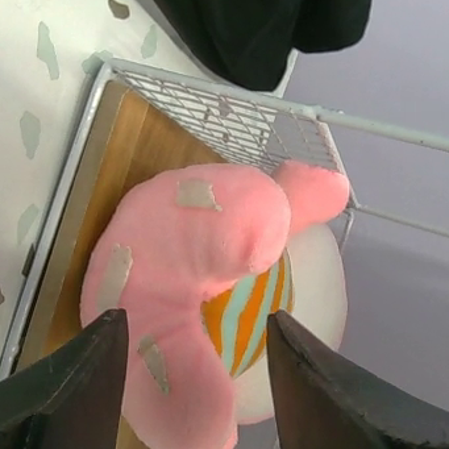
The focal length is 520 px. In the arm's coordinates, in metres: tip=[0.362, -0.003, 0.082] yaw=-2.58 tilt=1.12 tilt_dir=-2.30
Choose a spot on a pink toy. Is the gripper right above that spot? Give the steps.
Pink toy: pixel (199, 228)
Where the gripper would land: (7, 253)
Gap right in the image ≈ 0.026 m
Gap up in the image ≈ 0.012 m
Image right, in the arm's axes = (cos(yaw), sin(yaw)) = (cos(-2.58), sin(-2.58)) = (-0.846, -0.533)
Image up, in the arm's axes = (-sin(yaw), cos(yaw)) = (0.533, -0.846)
Move = gap right · image right + gap up · image up = 0.026 · (-0.846, -0.533) + 0.012 · (0.533, -0.846) = (-0.016, -0.024) m
Target = tip + move = (0.362, -0.003) + (-0.016, -0.024) = (0.346, -0.027) m
Length of the move = √((-0.016)² + (-0.024)²) = 0.029 m
Lined up (within 0.02 m)? 0.029 ≥ 0.02, so no
